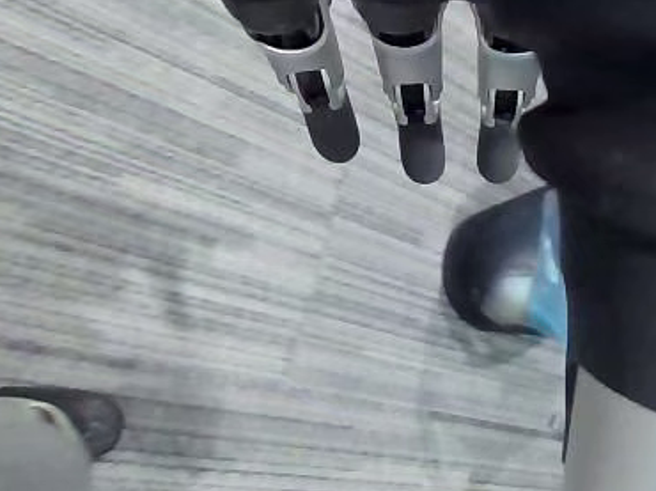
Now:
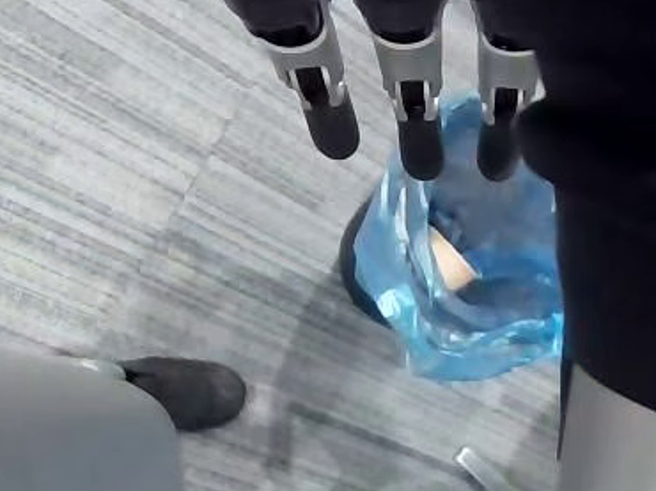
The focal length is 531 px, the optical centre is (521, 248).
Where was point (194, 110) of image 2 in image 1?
[313, 178]
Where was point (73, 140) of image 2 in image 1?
[226, 228]
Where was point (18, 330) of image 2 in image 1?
[224, 406]
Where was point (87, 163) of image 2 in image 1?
[243, 247]
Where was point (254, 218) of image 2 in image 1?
[377, 266]
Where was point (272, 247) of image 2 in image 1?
[394, 287]
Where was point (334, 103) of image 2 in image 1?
on the gripper
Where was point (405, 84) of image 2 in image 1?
on the gripper
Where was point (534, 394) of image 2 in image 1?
hidden
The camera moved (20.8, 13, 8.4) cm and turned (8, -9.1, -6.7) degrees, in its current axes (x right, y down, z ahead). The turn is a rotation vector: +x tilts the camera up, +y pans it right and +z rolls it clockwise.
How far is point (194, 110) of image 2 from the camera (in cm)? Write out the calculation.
Same point in image 1: (313, 178)
Lens distortion: small
Corrected for the turn = (313, 178) rotated by (-8, 9.1, 6.7) degrees = (412, 236)
Disparity in x = 412 - 194 = 218 px
Pixels from centre = 412 - 521 = -109 px
Depth = (focal length * move right - pixels from centre * move ahead) / disparity = (531 * 20.8 - (-109) * 8.4) / 218 = (11044.8 - (-915.6)) / 218 = 11960.4 / 218 = 54.9 cm
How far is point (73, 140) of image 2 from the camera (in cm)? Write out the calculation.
Same point in image 1: (226, 228)
Lens distortion: small
Corrected for the turn = (226, 228) rotated by (-8, 9.1, 6.7) degrees = (328, 274)
Disparity in x = 328 - 73 = 255 px
Pixels from centre = 328 - 521 = -193 px
Depth = (focal length * move right - pixels from centre * move ahead) / disparity = (531 * 20.8 - (-193) * 8.4) / 255 = (11044.8 - (-1621.2)) / 255 = 12666 / 255 = 49.7 cm
